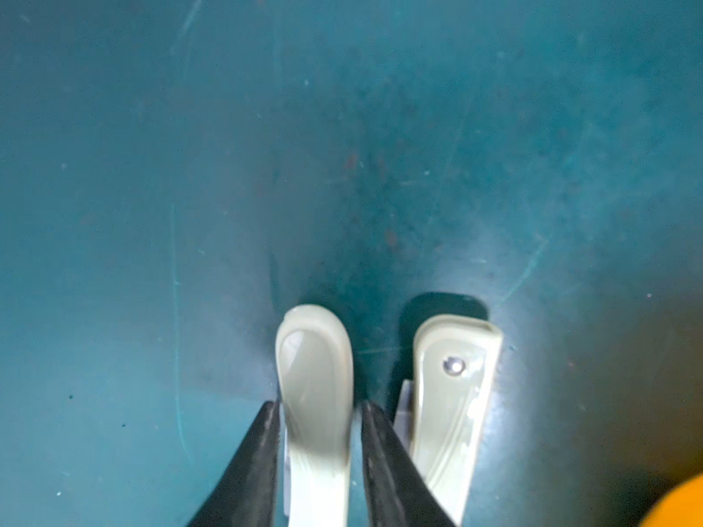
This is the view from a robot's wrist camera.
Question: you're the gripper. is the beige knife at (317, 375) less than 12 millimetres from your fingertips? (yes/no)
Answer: No.

